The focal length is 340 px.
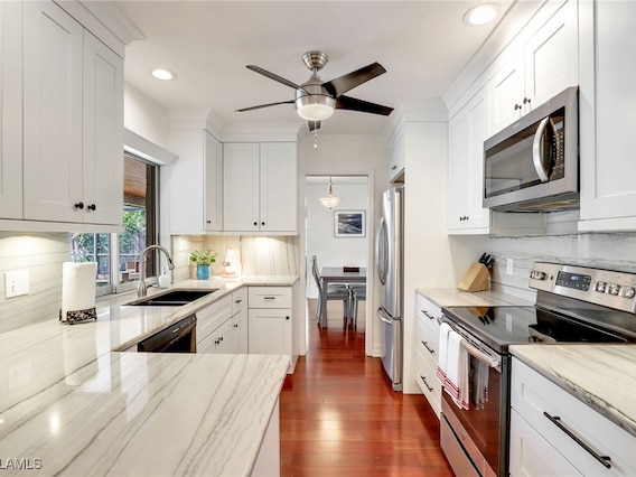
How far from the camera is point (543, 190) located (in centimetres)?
146

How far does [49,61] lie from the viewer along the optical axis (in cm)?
138

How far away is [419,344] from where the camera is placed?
2786 millimetres

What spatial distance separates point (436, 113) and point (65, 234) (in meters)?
2.81

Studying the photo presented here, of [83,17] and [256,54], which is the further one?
[256,54]

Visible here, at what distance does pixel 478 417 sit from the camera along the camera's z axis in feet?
5.20

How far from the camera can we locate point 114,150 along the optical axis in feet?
5.95

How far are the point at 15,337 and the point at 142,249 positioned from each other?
163 centimetres

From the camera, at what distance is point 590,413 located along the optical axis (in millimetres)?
925

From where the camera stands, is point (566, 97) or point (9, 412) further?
point (566, 97)

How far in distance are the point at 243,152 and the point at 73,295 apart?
231cm

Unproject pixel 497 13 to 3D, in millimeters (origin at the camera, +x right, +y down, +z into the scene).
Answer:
(923, -1152, 1712)

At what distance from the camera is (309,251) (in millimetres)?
7281

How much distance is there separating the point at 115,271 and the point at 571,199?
2849 mm

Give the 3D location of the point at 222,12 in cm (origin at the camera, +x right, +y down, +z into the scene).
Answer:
(-49, -116, 174)

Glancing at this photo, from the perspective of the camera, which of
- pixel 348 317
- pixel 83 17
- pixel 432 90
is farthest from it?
pixel 348 317

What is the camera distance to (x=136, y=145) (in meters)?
2.64

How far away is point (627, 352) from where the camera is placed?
1.22m

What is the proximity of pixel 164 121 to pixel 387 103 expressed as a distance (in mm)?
2023

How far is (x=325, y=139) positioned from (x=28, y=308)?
3.08m

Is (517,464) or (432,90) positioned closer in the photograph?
(517,464)

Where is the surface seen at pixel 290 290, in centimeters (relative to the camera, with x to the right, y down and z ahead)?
(-27, 51, 327)

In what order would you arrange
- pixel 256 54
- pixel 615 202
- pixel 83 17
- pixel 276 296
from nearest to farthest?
pixel 615 202
pixel 83 17
pixel 256 54
pixel 276 296
